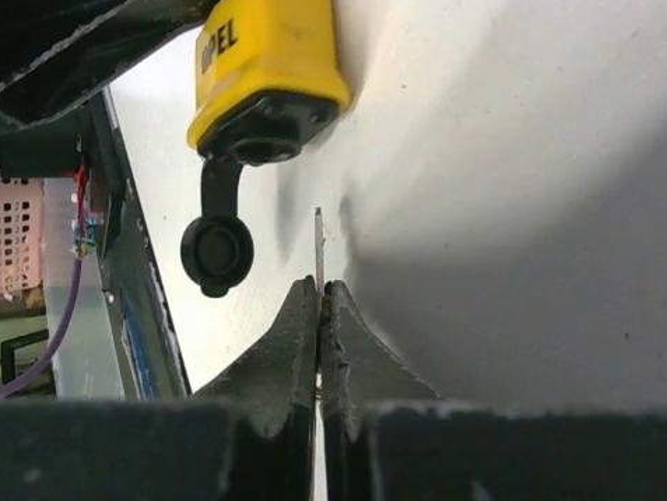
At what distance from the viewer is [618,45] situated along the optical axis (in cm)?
8.8

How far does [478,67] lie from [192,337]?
204 millimetres

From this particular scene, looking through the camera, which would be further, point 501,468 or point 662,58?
point 662,58

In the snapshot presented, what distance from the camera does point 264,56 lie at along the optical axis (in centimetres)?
13.7

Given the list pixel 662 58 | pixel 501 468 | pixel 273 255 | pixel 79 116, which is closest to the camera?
pixel 501 468

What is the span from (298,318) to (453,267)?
3.3 centimetres

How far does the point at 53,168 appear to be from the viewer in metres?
0.43

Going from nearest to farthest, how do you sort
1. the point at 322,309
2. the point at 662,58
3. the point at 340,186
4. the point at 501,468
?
the point at 501,468 < the point at 662,58 < the point at 322,309 < the point at 340,186

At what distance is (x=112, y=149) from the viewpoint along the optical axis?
0.40 metres

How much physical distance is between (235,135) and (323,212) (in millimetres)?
31

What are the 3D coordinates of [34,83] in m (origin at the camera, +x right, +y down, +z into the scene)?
(-0.082, -0.046, 0.162)

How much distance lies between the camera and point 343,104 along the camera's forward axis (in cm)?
14.6

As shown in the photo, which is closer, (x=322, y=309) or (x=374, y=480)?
(x=374, y=480)

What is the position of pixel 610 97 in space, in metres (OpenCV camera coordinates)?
(0.041, -0.023, 0.090)

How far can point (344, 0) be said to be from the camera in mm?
150

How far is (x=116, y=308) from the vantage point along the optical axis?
1.327 feet

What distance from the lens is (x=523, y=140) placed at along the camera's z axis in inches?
4.11

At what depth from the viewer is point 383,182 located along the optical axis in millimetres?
141

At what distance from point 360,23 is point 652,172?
0.08 metres

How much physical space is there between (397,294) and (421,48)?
54 millimetres

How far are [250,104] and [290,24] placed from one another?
21 millimetres

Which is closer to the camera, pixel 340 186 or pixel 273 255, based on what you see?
pixel 340 186

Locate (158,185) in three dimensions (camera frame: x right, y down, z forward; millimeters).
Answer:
(-92, -34, 316)
